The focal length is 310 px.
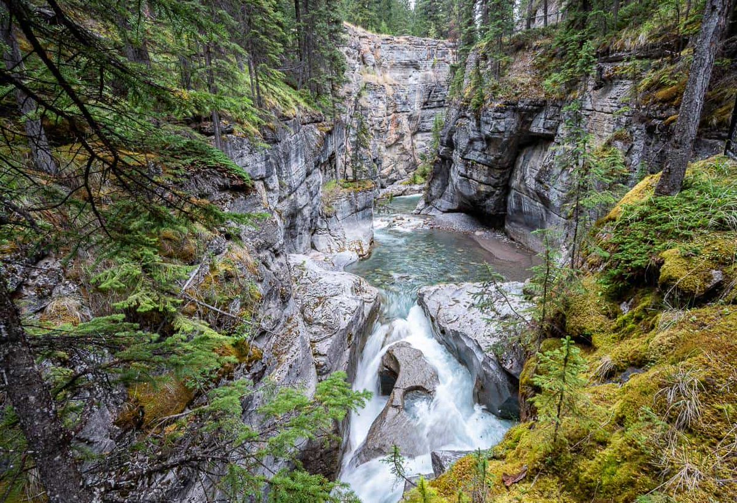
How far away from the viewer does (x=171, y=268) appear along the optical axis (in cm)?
387

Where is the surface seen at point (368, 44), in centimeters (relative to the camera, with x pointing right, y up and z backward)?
(4, 2873, -4309)

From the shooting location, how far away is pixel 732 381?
271 cm

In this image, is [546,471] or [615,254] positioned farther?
[615,254]

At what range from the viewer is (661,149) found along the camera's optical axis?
34.6 ft

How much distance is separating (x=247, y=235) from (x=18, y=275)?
4047 millimetres

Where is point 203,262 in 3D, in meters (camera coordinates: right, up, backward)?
(-3.02, -0.20, -5.69)

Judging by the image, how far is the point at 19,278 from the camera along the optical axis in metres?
3.89

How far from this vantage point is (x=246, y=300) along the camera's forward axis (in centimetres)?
632

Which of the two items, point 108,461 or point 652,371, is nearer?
point 108,461

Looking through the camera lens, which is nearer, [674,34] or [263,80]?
[674,34]

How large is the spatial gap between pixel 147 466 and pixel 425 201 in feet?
106

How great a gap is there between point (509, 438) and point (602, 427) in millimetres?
1606

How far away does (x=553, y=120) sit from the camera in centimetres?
1853

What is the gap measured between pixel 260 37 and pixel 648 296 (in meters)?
17.0

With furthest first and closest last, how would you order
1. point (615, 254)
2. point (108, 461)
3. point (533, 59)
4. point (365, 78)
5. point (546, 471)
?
point (365, 78) > point (533, 59) > point (615, 254) > point (546, 471) > point (108, 461)

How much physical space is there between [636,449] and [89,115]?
5.23 m

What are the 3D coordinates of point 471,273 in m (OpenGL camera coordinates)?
(5.78, -1.24, -17.34)

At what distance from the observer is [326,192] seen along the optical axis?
931 inches

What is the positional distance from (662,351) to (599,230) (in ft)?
12.2

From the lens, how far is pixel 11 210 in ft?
9.45

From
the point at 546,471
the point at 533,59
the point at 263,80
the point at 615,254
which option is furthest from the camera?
the point at 533,59

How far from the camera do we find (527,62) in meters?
21.3
